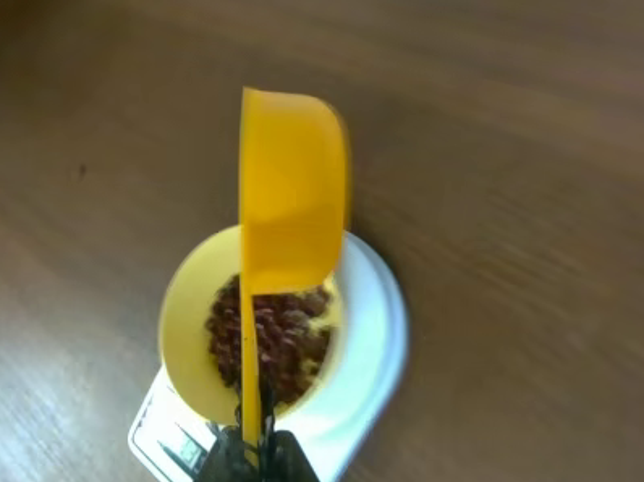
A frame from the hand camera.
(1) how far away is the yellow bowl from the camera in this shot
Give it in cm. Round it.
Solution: Roughly 34 cm
